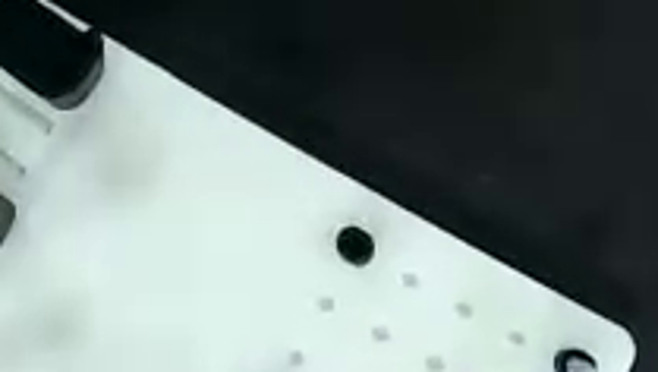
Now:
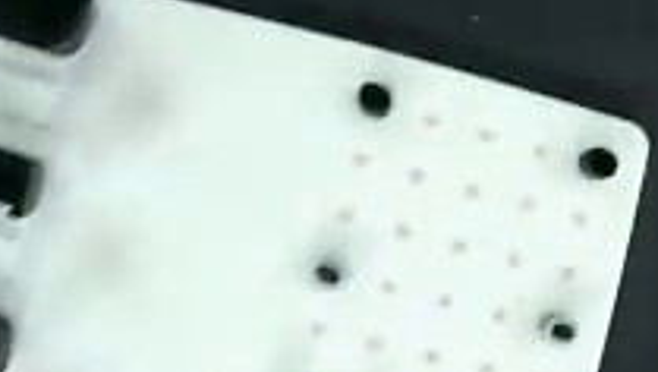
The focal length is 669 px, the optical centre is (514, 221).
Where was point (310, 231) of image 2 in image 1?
[255, 363]
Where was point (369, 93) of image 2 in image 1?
[353, 236]
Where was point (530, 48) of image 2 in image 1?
[532, 226]
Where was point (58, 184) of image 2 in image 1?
[23, 235]
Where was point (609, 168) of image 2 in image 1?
out of view
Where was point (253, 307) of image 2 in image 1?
out of view
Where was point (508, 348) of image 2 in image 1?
out of view
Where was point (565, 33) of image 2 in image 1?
[573, 217]
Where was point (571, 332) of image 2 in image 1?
out of view
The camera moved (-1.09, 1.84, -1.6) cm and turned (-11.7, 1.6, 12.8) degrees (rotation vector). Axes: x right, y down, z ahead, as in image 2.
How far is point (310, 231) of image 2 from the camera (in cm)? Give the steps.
In image 1: (255, 363)
Lens distortion: too large to triangulate
Depth ≈ 21.7 cm
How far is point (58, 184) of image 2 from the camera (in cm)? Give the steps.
In image 1: (23, 235)
Lens distortion: too large to triangulate
Depth ≈ 19.7 cm
